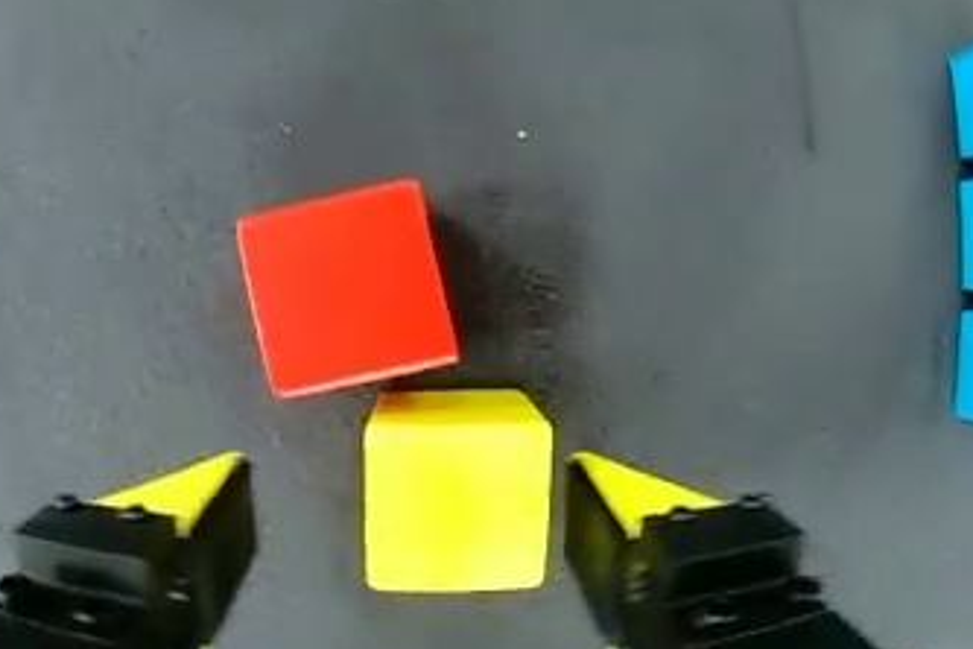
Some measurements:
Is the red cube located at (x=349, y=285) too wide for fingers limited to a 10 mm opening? yes
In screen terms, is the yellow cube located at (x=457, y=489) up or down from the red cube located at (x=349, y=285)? down
